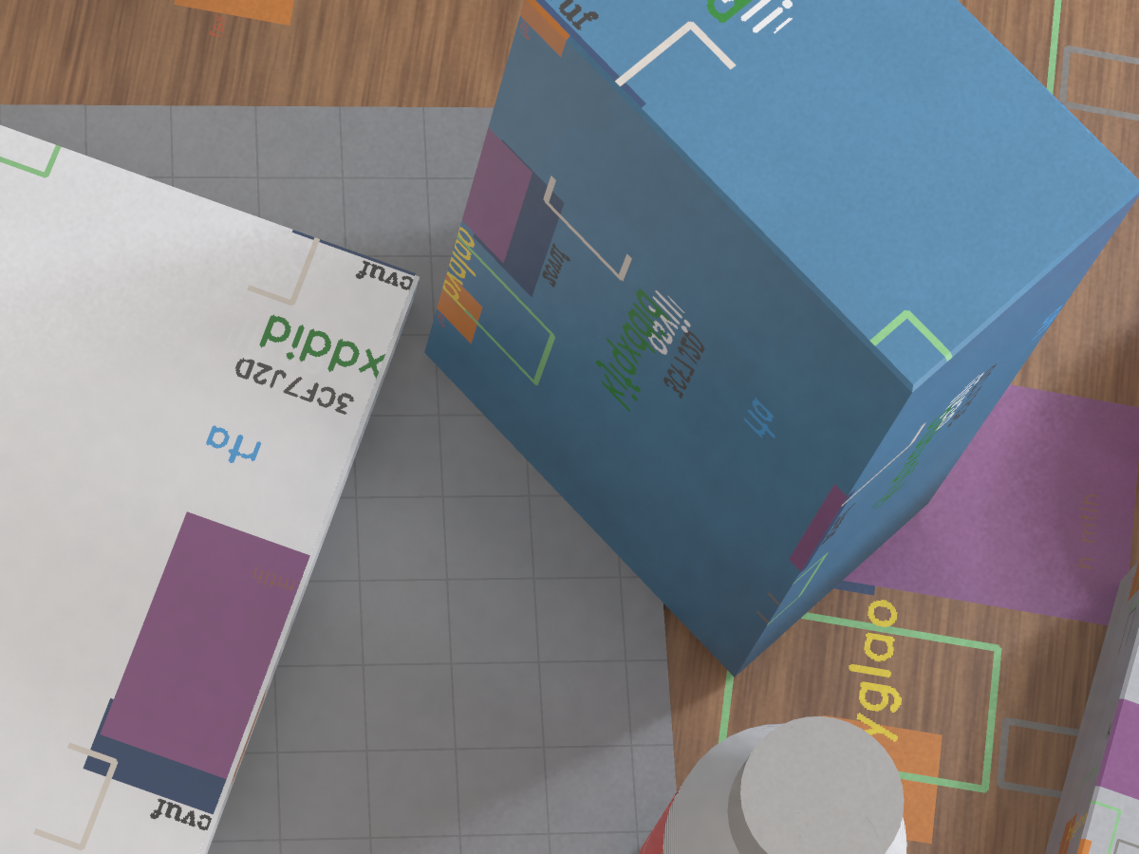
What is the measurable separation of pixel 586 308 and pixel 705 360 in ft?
0.121

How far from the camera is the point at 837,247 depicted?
2.132ft

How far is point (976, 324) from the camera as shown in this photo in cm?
64.8

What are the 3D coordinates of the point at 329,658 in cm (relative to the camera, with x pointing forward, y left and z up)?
(78.8, 4.9, -4.8)

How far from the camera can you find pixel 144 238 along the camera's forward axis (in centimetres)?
79.9

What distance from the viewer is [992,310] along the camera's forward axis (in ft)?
2.131

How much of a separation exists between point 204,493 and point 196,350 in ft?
0.103

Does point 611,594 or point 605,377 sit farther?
point 611,594

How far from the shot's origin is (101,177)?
80.2cm

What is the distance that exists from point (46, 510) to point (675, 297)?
6.10 inches

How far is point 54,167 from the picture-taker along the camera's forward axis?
2.629 ft

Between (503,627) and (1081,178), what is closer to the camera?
(1081,178)

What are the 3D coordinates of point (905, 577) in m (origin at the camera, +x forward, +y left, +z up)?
(0.814, -0.072, -0.032)

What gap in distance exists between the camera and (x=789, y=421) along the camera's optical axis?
690 millimetres

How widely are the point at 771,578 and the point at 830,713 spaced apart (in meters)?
0.065

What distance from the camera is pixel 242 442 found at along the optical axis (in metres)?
0.786

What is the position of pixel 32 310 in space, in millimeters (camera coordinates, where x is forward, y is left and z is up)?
(790, 111, 24)

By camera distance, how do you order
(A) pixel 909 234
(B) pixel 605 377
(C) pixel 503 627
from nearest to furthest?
(A) pixel 909 234
(B) pixel 605 377
(C) pixel 503 627

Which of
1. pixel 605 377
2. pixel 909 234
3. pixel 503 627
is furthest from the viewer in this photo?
pixel 503 627

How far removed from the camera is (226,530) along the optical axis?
0.779m

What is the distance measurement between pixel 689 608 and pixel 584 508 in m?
0.031
